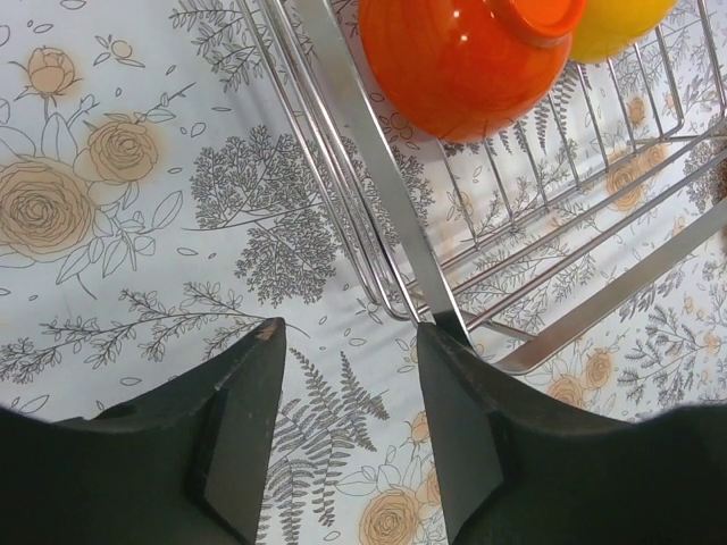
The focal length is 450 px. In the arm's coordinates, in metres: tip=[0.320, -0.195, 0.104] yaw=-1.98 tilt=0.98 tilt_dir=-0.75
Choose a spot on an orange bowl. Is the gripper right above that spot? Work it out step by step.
Orange bowl: pixel (462, 67)
Spot straight below the gripper: (279, 316)
Offset right in the image ≈ 0.058 m
Offset up in the image ≈ 0.108 m
Image right, in the arm's axes = (cos(yaw), sin(yaw)) = (cos(-1.98), sin(-1.98)) = (-0.398, -0.917)
Image up, in the arm's axes = (-sin(yaw), cos(yaw)) = (0.917, -0.398)
Move = offset right · image right + offset up · image up = 0.058 · (-0.398, -0.917) + 0.108 · (0.917, -0.398) = (0.076, -0.096) m
New position = tip + move = (0.320, -0.195) + (0.076, -0.096) = (0.396, -0.291) m
Length of the move = √(0.076² + (-0.096)²) = 0.122 m
Lined up (within 0.02 m)? 0.122 ≥ 0.02, so no
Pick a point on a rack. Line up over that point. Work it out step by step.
Rack: pixel (559, 175)
Spot straight below the gripper: (279, 316)
Offset right in the image ≈ 0.194 m
Offset up in the image ≈ 0.092 m
Image right, in the arm's axes = (cos(yaw), sin(yaw)) = (cos(-1.98), sin(-1.98)) = (-0.398, -0.917)
Image up, in the arm's axes = (-sin(yaw), cos(yaw)) = (0.917, -0.398)
Move = offset right · image right + offset up · image up = 0.194 · (-0.398, -0.917) + 0.092 · (0.917, -0.398) = (0.007, -0.215) m
New position = tip + move = (0.320, -0.195) + (0.007, -0.215) = (0.327, -0.410) m
Length of the move = √(0.007² + (-0.215)²) = 0.215 m
Already lined up (within 0.02 m)? 0.215 ≥ 0.02, so no
